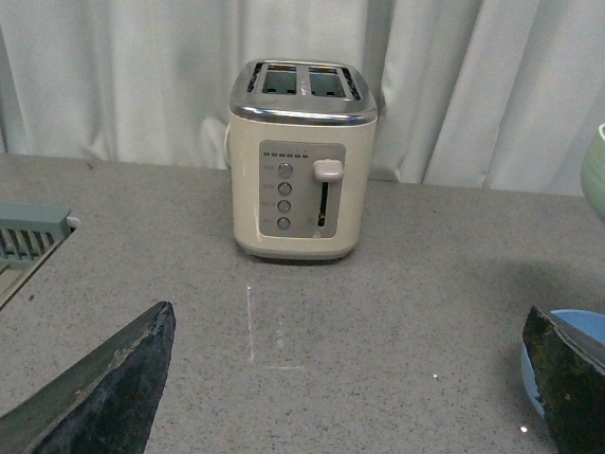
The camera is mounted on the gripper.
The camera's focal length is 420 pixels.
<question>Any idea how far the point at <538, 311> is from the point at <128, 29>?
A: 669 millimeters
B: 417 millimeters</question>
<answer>A</answer>
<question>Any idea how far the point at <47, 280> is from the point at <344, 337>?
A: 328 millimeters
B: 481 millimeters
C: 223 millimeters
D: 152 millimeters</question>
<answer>A</answer>
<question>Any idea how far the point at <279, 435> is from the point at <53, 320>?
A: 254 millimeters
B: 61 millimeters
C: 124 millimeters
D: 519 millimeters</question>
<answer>A</answer>
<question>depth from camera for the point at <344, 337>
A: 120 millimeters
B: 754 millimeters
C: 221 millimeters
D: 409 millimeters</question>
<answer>D</answer>
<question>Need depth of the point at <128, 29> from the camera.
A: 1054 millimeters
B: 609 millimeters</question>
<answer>B</answer>
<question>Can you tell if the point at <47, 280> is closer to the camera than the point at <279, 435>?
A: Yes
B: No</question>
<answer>B</answer>
